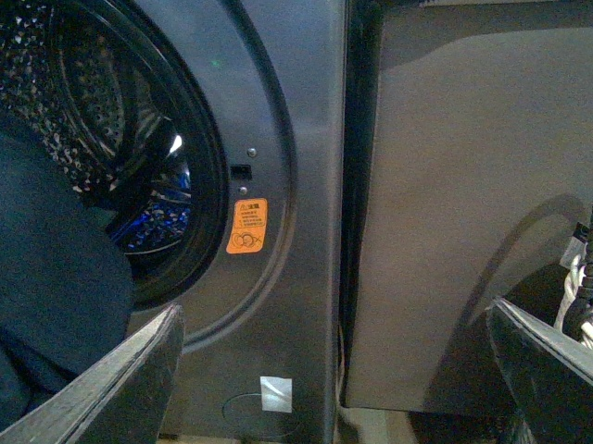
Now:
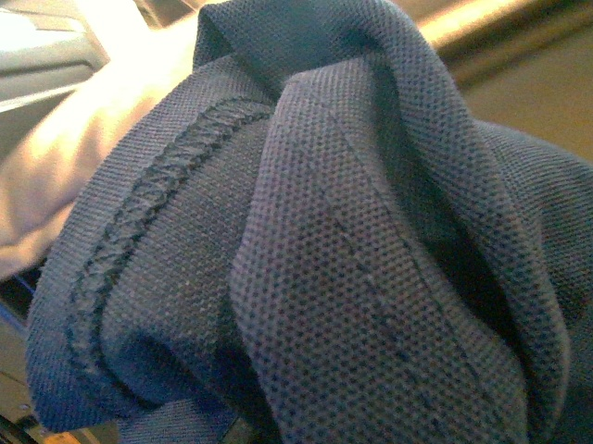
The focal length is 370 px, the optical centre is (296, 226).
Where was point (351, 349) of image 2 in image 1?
moved
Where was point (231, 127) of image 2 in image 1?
out of view
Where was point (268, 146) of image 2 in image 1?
out of view
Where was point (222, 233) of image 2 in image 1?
out of view
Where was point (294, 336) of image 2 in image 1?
moved
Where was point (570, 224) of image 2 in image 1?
out of view
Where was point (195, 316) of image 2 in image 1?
out of view
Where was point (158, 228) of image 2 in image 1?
out of view
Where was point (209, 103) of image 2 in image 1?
out of view
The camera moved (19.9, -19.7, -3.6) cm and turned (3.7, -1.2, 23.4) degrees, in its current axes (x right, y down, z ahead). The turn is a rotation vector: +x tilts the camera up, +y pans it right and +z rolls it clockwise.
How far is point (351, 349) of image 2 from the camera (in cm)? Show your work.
Match in image 1: it moved, so can't triangulate
Estimated depth ≈ 5.3 cm
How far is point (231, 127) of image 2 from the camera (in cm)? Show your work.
Match in image 1: out of view, so can't triangulate
Estimated depth ≈ 6.2 cm
